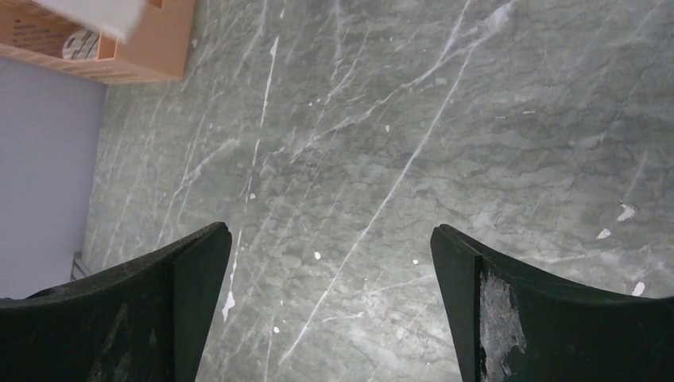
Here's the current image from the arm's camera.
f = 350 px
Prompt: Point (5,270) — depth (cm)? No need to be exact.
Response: Close to 65 centimetres.

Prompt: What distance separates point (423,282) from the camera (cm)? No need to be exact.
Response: Approximately 26 centimetres.

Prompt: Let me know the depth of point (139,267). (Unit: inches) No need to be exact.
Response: I'd say 4 inches.

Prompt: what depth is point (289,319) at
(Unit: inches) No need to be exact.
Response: About 13 inches from the camera.

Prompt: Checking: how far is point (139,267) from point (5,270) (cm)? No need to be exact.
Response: Around 82 centimetres.

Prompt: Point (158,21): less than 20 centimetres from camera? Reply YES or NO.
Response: NO

